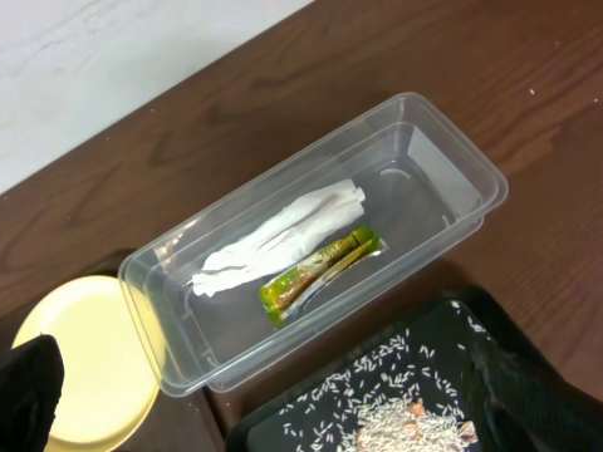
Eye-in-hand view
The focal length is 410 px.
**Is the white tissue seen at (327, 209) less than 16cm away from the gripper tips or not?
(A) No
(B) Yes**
A

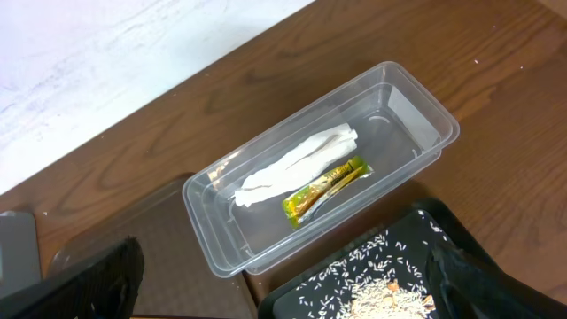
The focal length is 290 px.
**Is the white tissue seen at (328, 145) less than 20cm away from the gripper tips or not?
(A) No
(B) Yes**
A

